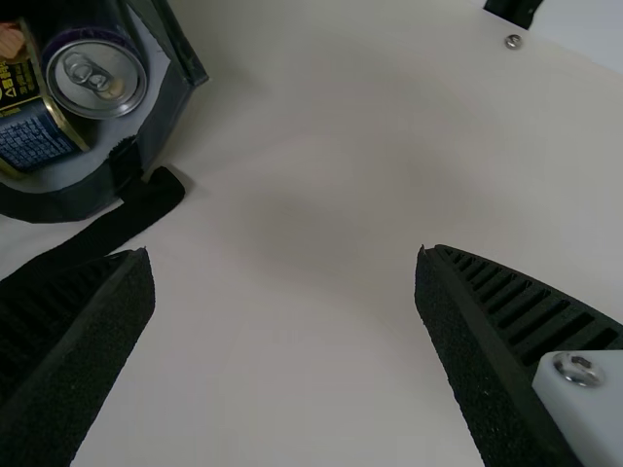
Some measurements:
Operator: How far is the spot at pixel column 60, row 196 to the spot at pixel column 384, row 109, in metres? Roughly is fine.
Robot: About 0.24 metres
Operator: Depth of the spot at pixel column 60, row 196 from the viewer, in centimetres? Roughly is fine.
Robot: About 26 centimetres
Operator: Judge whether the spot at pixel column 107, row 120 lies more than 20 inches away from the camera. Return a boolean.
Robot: False
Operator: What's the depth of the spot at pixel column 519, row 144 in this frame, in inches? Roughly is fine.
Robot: About 11 inches
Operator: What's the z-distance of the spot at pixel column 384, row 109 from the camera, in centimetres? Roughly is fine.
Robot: About 28 centimetres
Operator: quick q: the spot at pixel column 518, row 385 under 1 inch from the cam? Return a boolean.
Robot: False
